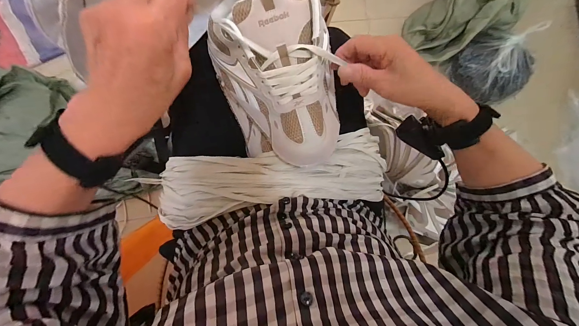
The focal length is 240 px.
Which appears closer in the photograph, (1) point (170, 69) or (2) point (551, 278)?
(1) point (170, 69)

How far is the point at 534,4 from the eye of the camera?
100.9 cm

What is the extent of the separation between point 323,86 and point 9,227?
333 mm

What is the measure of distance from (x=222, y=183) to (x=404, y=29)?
0.944m

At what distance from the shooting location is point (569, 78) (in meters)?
0.933

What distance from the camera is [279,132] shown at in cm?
32.9

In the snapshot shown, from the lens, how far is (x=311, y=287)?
0.227 meters

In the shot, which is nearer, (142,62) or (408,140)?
(142,62)

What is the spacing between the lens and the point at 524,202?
273mm

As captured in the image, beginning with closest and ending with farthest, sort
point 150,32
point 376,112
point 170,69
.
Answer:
point 150,32 → point 170,69 → point 376,112

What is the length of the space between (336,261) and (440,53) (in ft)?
3.016

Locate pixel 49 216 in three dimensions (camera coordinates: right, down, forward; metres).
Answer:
(-0.195, 0.044, 0.197)

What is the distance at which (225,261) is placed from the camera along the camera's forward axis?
0.942ft

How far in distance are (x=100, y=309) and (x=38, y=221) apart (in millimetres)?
118

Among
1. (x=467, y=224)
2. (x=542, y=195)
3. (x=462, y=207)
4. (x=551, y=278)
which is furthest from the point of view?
(x=462, y=207)

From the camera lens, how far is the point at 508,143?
0.270 meters

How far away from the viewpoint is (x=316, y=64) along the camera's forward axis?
300 millimetres

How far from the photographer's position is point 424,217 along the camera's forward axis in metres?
0.598

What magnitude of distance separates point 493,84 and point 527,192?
0.760m

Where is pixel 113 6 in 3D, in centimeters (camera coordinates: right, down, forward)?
(-12.2, -10.9, 17.0)

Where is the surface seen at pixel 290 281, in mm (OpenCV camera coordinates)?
(1, 111, 227)

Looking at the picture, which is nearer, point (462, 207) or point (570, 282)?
point (570, 282)

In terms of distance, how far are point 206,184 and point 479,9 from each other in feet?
3.323
